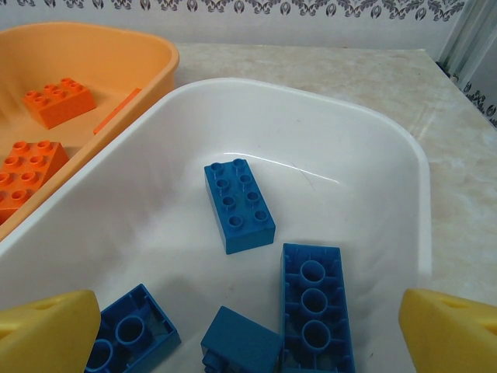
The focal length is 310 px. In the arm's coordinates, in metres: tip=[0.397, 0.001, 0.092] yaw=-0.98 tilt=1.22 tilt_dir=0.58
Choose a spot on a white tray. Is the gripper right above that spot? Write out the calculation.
White tray: at (349, 186)
Going straight down, the gripper lands at: (247, 353)
Offset right in the image: about 0.078 m
Offset up in the image: about 0.121 m
Image right, in the arm's axes = (cos(yaw), sin(yaw)) = (cos(-0.98), sin(-0.98)) = (0.557, -0.830)
Image up, in the arm's axes = (-sin(yaw), cos(yaw)) = (0.830, 0.557)
Move = offset right * image right + offset up * image up = 0.078 * (0.557, -0.830) + 0.121 * (0.830, 0.557) = (0.144, 0.003) m
Target = tip + move = (0.397, 0.001) + (0.144, 0.003) = (0.541, 0.004) m
Length of the move = sqrt(0.144^2 + 0.003^2) = 0.144 m
Lined up (within 0.02 m)? 0.144 >= 0.02, so no
